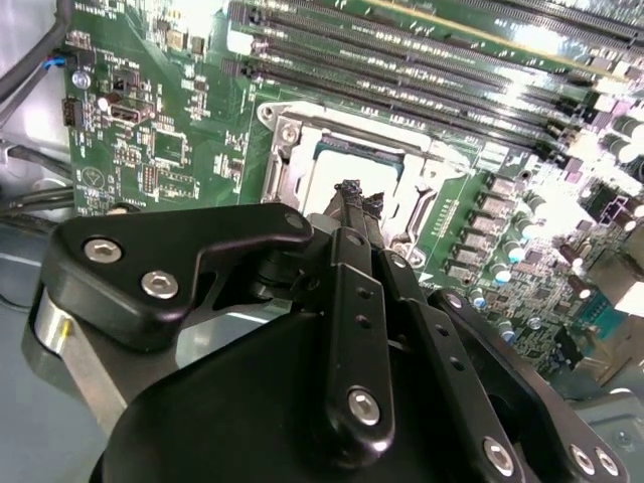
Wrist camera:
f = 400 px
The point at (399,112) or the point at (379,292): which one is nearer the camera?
Looks like the point at (379,292).
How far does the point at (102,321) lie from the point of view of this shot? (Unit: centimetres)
Looks like 6.9 cm.
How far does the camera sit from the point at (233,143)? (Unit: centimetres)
I'd estimate 19.4 cm.
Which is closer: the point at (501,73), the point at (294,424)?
The point at (294,424).
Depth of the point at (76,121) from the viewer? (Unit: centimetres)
I'd estimate 19.1 cm.
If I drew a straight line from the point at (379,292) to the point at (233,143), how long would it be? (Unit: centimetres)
My estimate is 12.7 cm.
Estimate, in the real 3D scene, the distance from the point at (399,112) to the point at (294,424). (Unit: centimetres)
Roughly 14.9 cm in a straight line.
